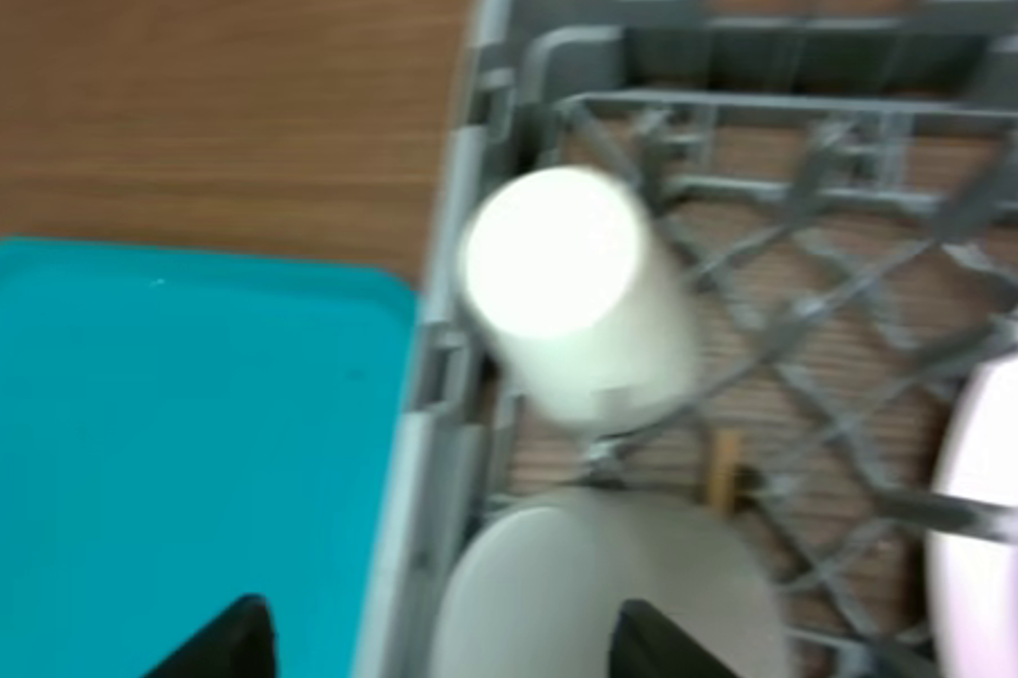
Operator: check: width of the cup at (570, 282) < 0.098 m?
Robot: Yes.
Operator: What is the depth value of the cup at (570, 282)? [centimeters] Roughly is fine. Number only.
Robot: 22
